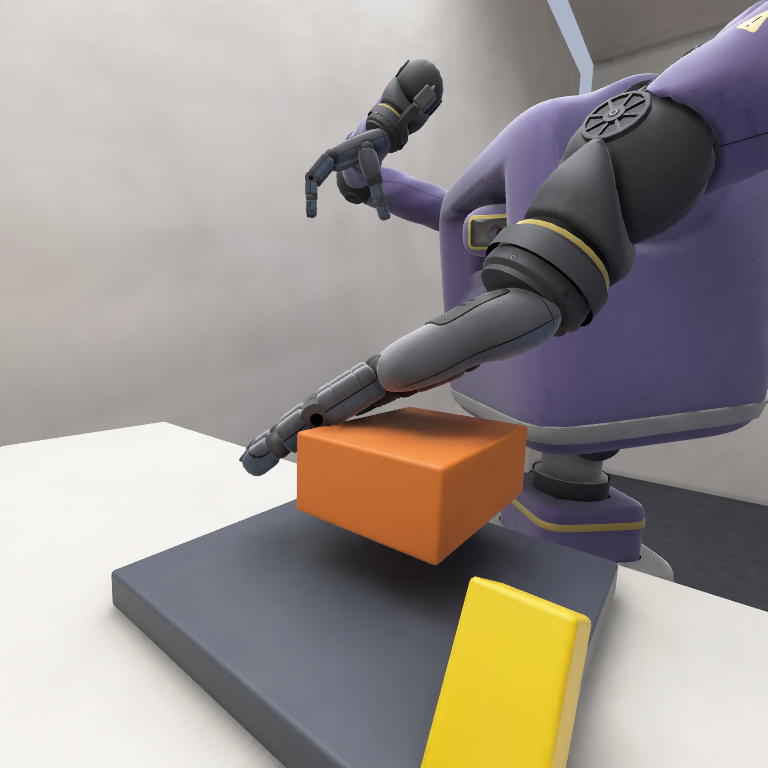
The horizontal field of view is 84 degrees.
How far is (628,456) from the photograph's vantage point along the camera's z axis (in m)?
2.874

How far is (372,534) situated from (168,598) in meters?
0.091

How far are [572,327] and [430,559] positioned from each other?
0.437 feet

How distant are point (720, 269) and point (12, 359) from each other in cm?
99.8

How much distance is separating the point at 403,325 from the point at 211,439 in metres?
1.084

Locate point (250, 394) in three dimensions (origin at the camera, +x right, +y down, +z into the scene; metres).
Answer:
(-0.319, 0.025, 1.022)

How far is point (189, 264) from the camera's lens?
2.851ft

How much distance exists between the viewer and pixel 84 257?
722mm

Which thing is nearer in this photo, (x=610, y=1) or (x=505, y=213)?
(x=505, y=213)

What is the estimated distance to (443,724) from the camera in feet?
0.371

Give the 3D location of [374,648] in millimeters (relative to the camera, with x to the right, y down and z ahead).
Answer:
(-4, 98, 158)

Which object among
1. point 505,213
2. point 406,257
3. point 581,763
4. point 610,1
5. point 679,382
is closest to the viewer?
point 581,763

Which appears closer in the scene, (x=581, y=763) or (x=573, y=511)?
(x=581, y=763)

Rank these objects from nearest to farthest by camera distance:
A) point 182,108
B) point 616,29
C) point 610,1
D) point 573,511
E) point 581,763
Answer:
point 581,763 → point 573,511 → point 182,108 → point 610,1 → point 616,29

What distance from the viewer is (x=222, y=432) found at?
3.188ft

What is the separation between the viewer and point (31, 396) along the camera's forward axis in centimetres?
68.5

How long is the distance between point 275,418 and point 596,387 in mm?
789

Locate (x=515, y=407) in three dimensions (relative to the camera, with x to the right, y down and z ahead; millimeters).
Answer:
(177, 32, 575)

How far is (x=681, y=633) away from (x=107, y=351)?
0.868 m

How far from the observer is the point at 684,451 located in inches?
105.76

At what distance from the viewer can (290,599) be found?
0.185m

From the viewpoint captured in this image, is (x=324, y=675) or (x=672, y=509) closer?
(x=324, y=675)

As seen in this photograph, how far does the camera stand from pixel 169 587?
190mm
